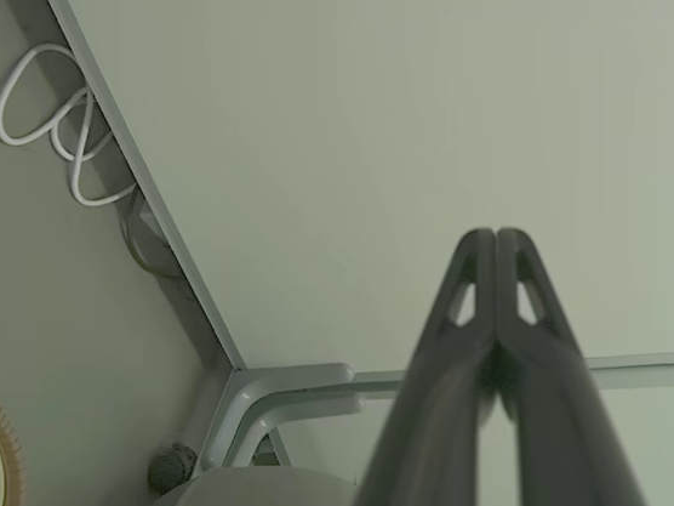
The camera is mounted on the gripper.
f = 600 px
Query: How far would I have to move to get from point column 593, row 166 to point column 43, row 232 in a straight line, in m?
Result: Approx. 0.615 m
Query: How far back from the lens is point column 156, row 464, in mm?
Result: Approx. 900 mm
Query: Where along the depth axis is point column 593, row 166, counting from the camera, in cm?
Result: Approx. 63.6 cm
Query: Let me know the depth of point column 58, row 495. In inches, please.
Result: Approx. 29.6 in
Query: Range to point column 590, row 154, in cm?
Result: Approx. 62.9 cm
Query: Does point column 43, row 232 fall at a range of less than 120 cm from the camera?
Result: Yes
